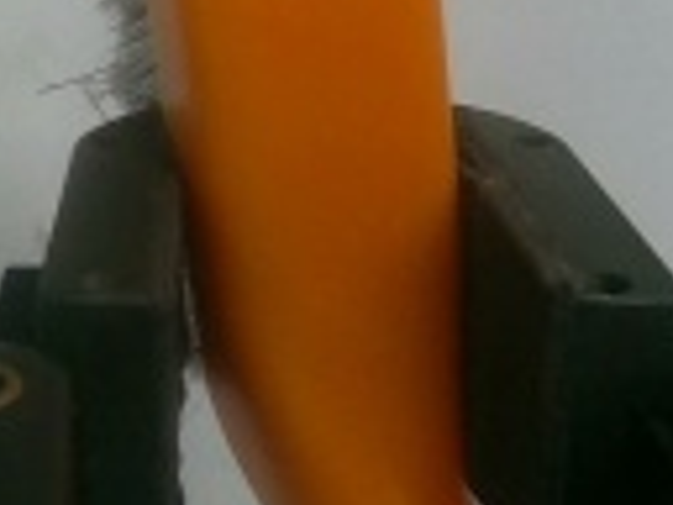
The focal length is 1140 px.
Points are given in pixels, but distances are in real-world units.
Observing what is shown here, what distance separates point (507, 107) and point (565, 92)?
1.4cm

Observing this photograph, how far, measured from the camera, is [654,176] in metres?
0.26

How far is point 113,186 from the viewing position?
9.1 cm

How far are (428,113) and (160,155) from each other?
24 mm

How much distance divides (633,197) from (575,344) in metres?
0.18

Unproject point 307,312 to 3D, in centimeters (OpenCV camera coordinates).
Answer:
(-0.3, 0.5, 9.1)

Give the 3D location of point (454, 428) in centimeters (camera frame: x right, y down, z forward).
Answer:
(0.9, 1.4, 9.6)

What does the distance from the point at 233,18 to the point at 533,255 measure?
2.8 centimetres

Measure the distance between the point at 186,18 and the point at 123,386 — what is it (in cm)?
2.8

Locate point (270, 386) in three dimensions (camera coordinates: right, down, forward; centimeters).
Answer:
(-0.6, 1.1, 9.4)

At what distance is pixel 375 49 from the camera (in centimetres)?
8.6

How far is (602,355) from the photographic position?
7.8cm

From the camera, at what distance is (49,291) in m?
0.08

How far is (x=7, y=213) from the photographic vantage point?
230mm

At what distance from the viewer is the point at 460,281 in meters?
0.10

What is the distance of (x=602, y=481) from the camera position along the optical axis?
0.08 m

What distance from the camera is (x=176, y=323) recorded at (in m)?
0.08

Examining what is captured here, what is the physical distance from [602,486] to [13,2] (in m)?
0.21
